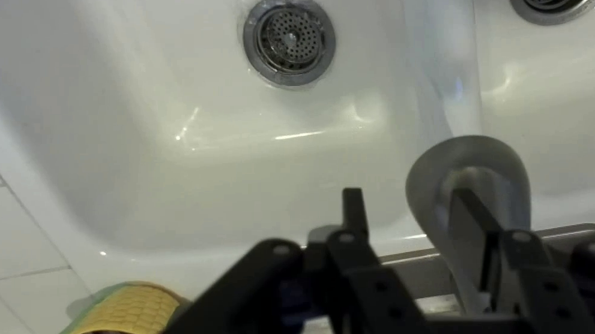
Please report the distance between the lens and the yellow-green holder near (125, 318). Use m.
Roughly 0.441 m.

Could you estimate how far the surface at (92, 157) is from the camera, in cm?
Roughly 50.7 cm.

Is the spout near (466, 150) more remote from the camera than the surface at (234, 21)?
nope

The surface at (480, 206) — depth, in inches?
It's about 5.7 in away.

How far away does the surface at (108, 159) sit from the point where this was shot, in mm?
Close to 530 mm.

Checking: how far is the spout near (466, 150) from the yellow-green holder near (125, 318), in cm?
It comes to 38.1 cm.

